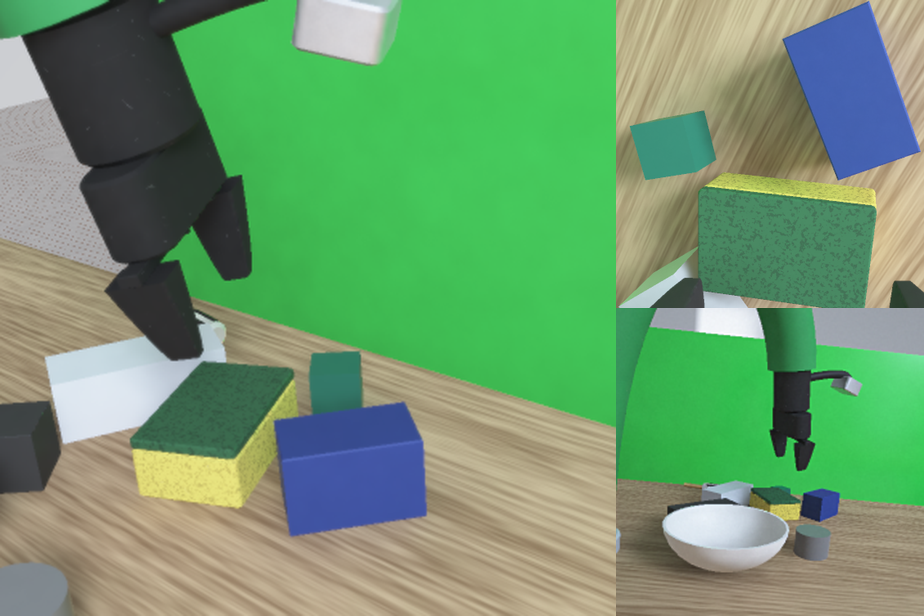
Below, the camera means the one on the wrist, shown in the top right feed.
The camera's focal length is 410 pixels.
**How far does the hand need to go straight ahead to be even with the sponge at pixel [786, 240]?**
About 60 mm.

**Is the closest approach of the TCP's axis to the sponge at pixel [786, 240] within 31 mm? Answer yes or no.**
Yes.

